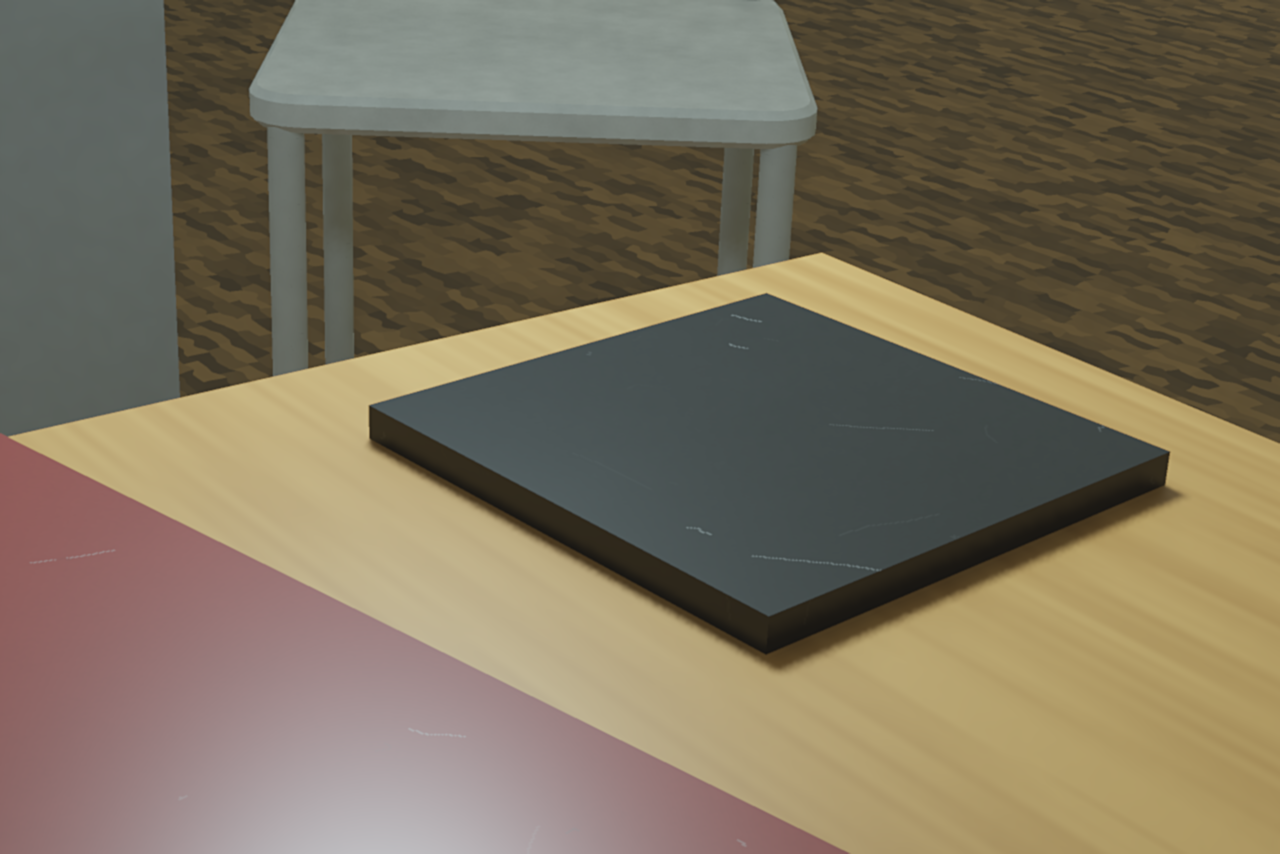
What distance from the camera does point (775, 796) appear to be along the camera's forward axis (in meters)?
0.259

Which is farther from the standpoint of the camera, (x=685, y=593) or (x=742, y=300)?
(x=742, y=300)

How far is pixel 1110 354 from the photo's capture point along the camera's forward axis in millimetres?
2567

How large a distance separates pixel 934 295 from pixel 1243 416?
0.451m

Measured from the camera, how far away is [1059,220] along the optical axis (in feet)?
9.910

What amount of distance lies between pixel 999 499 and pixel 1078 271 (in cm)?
256.4

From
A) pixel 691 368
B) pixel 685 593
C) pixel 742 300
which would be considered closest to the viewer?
pixel 685 593

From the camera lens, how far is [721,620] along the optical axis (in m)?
0.295

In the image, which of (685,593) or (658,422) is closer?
(685,593)

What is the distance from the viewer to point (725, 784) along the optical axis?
0.857ft

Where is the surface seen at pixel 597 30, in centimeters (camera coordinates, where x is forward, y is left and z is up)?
(194.1, 3.7, 34.1)

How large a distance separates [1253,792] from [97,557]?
15.2 centimetres

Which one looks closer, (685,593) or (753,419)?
(685,593)

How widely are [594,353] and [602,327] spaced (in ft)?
0.091

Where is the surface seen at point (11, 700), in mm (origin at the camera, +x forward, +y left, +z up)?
(269, 75, -33)

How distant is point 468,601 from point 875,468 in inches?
2.66

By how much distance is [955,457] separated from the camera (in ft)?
1.104

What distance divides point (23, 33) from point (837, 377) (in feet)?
5.215

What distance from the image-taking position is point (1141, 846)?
253 mm

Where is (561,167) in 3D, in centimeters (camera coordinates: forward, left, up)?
(314.8, 10.9, 36.2)

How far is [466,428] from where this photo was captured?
339 mm

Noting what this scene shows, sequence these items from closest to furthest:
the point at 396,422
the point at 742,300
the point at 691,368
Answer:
1. the point at 396,422
2. the point at 691,368
3. the point at 742,300

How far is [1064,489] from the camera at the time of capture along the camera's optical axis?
12.89 inches
